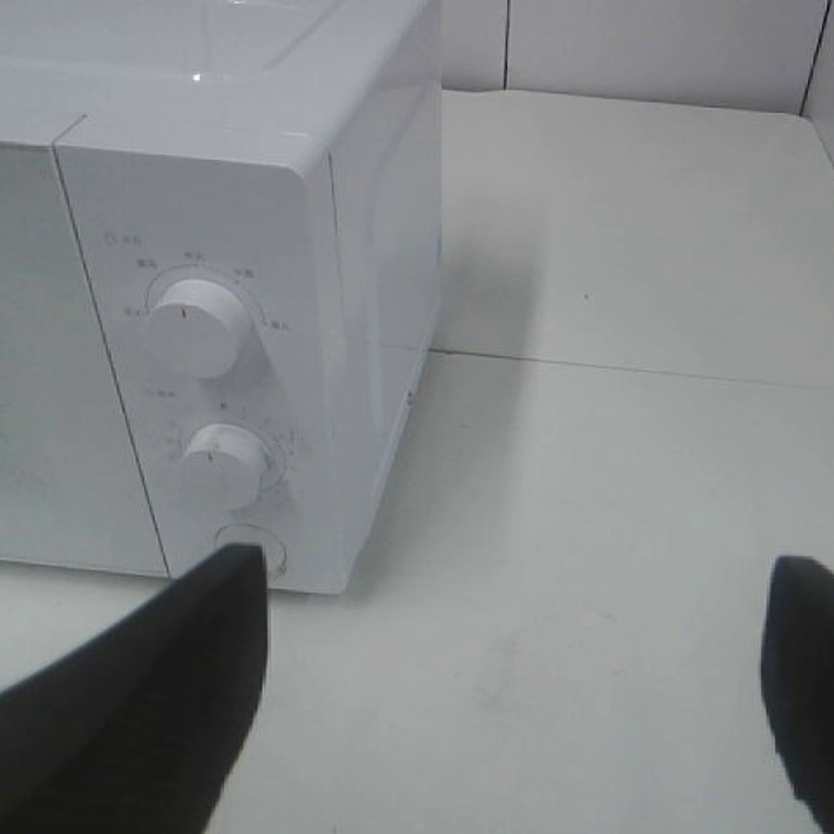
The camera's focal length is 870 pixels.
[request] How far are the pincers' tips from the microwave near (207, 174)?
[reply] Estimated at 25.0 cm.
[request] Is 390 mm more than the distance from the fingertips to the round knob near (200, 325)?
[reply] yes
